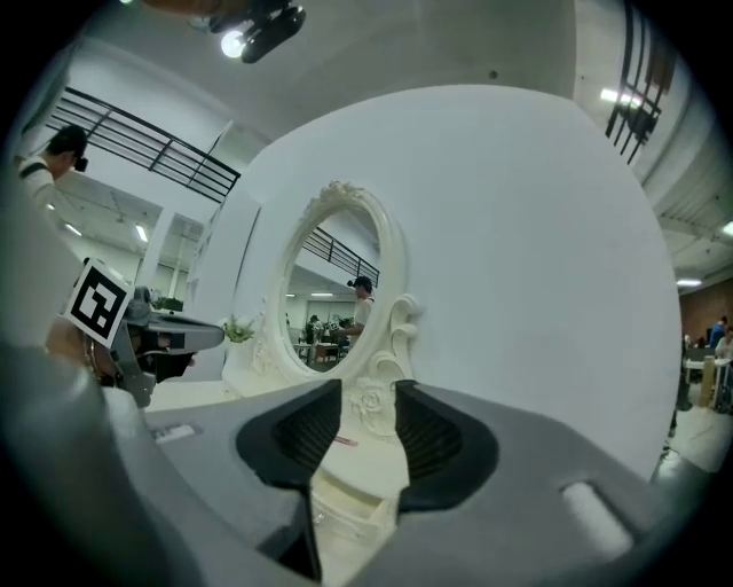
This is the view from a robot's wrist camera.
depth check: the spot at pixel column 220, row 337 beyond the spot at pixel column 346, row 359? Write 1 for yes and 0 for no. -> 0
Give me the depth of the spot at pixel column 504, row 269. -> 30.6 cm
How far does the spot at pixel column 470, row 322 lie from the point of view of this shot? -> 32.1 cm
